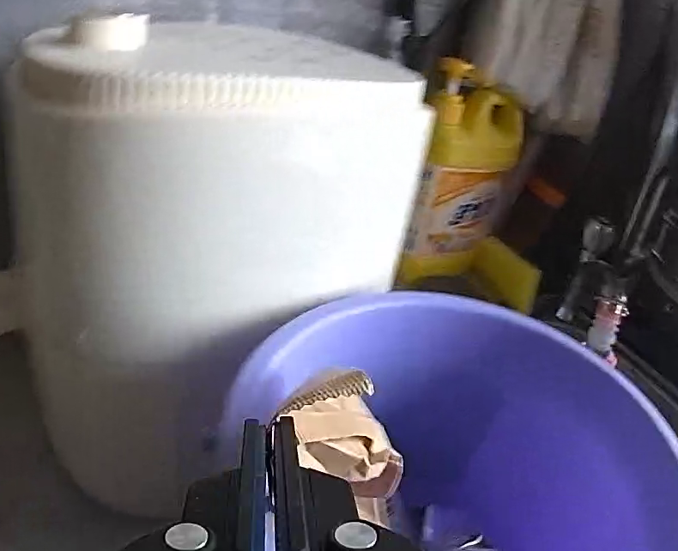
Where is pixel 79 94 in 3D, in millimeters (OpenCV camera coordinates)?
(-86, -63, 157)

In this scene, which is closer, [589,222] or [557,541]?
[557,541]

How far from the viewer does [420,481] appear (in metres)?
0.291

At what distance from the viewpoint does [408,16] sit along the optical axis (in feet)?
1.496

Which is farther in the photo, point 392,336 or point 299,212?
point 392,336

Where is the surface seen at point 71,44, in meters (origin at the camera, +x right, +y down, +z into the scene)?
(-0.114, -0.105, 0.195)

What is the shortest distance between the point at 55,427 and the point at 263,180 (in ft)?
0.643

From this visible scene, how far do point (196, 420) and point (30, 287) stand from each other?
10.2 centimetres

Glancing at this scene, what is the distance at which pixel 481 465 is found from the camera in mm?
277

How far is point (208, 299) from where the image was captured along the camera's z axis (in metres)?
0.203

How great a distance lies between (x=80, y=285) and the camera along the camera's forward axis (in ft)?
0.622

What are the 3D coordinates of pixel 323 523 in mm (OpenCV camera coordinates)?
(-2, 42, 83)

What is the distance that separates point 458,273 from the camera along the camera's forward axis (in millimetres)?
601

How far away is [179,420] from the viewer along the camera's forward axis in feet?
0.758

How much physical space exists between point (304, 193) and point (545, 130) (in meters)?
0.505

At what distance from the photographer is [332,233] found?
0.738 feet

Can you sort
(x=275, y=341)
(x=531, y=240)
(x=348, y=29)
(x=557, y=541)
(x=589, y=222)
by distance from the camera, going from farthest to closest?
1. (x=531, y=240)
2. (x=589, y=222)
3. (x=348, y=29)
4. (x=557, y=541)
5. (x=275, y=341)

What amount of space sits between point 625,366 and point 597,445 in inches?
15.19

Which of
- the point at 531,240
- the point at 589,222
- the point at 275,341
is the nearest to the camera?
the point at 275,341

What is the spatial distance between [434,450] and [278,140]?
0.624 feet

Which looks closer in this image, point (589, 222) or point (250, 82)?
point (250, 82)

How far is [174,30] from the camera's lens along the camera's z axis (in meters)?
0.275

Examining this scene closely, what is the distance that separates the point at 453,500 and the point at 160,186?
238 mm
